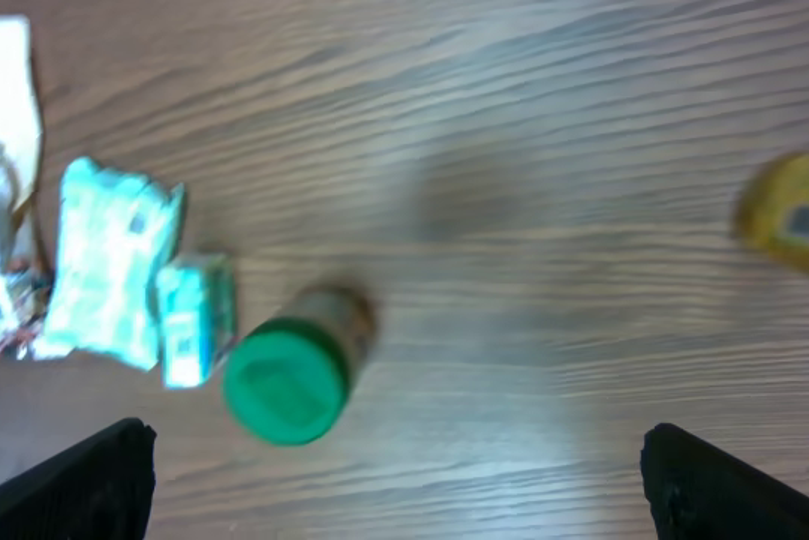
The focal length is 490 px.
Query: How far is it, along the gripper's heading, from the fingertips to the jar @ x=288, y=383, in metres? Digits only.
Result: 0.132
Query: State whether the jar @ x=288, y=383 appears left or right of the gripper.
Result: left
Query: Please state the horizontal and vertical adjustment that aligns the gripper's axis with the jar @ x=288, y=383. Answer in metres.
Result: 0.064 left, then 0.088 down
